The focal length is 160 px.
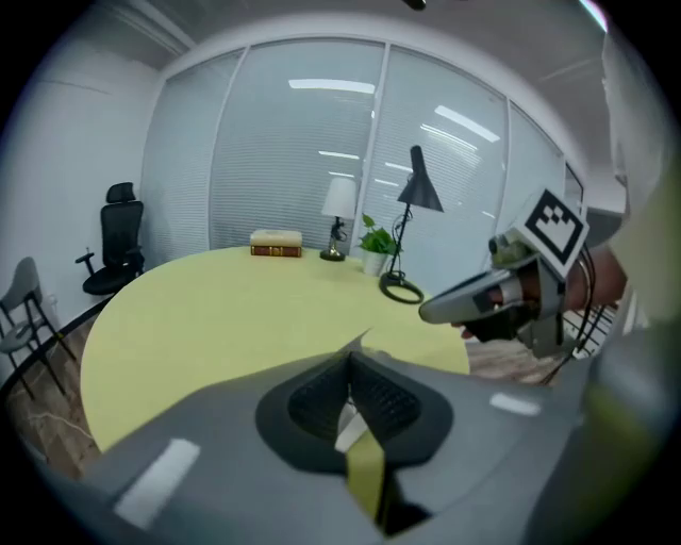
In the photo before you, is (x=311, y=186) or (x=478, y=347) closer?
(x=311, y=186)

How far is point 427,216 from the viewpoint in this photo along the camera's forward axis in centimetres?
92.5

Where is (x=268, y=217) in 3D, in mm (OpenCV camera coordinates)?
(-496, -356, 976)

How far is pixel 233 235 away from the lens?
3.318 ft

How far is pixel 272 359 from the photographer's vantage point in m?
0.21

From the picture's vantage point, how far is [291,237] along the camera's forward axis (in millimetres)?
692

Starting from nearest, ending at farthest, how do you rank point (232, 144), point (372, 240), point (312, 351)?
point (312, 351) → point (372, 240) → point (232, 144)

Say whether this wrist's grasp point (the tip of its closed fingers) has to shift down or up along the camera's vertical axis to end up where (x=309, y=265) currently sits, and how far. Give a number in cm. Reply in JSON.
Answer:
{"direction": "up", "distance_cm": 7.7}

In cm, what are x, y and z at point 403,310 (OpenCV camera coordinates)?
(16.5, 10.7, 41.6)

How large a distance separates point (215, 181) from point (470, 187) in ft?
5.88

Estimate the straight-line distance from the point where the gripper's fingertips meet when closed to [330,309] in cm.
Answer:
26.9

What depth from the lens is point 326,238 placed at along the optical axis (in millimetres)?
1023

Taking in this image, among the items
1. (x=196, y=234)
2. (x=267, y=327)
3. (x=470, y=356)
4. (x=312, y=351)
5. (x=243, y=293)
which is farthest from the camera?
(x=470, y=356)

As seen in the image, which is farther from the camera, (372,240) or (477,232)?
(477,232)

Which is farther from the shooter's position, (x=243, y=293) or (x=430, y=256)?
(x=430, y=256)

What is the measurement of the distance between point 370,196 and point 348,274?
59.6 cm

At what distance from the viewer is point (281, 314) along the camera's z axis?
321 millimetres

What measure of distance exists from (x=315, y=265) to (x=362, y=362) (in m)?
0.59

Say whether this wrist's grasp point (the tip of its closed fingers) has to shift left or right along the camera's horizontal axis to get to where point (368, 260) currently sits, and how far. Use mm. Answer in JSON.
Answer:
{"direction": "right", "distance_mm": 91}

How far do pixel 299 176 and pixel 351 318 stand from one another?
93.5 cm

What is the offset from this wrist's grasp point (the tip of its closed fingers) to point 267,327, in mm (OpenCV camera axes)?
(-152, 53, 168)

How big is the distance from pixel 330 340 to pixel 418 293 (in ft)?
1.25

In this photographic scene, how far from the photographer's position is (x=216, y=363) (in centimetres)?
17.8

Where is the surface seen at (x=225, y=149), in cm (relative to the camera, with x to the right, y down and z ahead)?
(-83.3, -85.9, 80.8)

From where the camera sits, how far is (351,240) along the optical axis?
1019 mm

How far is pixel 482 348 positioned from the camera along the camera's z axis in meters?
1.35

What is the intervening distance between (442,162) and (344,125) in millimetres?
664
